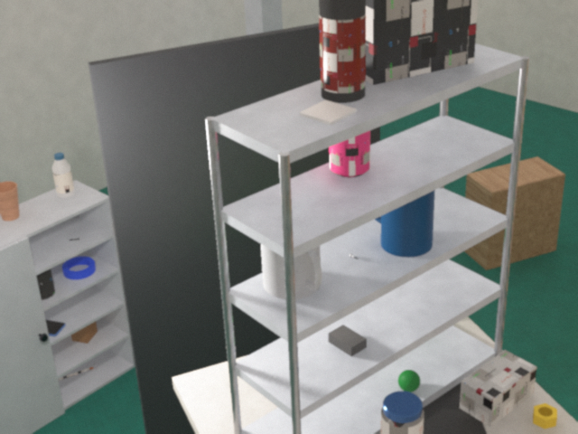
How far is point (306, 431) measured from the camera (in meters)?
1.55

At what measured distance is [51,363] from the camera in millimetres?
2892

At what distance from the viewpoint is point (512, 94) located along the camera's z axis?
17.131 ft

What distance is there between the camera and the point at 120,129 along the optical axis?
180.4 cm

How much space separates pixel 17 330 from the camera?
2.75m

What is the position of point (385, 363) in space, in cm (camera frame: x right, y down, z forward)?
(15.7, 23.8, 148.4)

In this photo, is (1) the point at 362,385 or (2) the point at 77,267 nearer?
(1) the point at 362,385

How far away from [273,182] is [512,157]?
63.4 cm

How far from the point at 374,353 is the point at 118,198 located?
0.67m

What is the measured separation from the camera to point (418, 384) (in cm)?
160.9

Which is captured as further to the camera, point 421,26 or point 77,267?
point 77,267

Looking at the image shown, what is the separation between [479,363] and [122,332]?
1729 millimetres

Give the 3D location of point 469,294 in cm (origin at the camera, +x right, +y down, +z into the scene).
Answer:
(32.3, 13.8, 163.0)

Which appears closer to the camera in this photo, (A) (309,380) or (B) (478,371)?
(A) (309,380)

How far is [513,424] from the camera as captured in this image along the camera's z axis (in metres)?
1.57

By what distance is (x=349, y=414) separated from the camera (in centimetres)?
158.0

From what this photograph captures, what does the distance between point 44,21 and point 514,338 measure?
2328 millimetres
